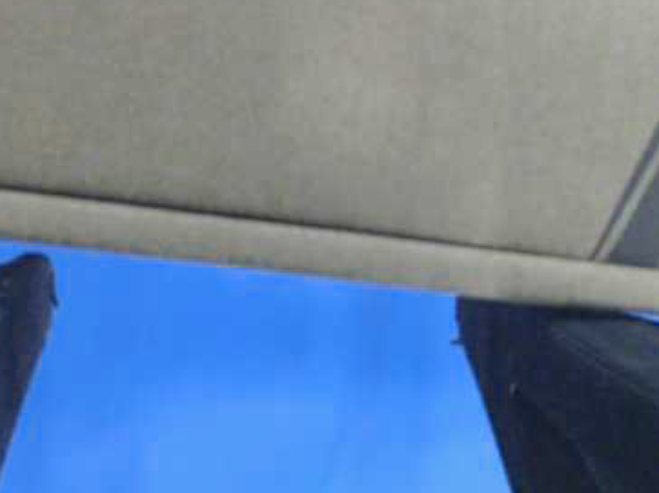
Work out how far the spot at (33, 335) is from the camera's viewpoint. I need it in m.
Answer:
About 0.154 m.
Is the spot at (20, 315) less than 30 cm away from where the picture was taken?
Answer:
Yes.
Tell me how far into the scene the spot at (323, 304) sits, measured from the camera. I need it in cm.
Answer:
About 39.9 cm.
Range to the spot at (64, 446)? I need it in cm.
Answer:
About 39.2 cm.
